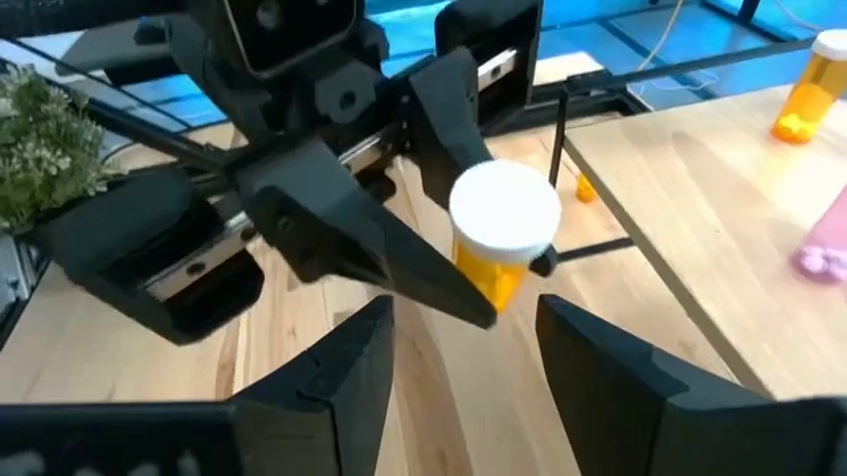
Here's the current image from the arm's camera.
**Question:** in gripper-cam coordinates, is the white cap at pixel (503, 212) an up move or a down move?
**Answer:** up

**Question:** Please tell me the depth of the white cap at pixel (503, 212) as seen from the camera. I need it in millimetres. Leave out the unit.
**Answer:** 109

**Question:** By how much, and which way, is the white cap at pixel (503, 212) off to the side of the gripper, in millimetres? Leave out the unit. Positive means left.
**Answer:** -8

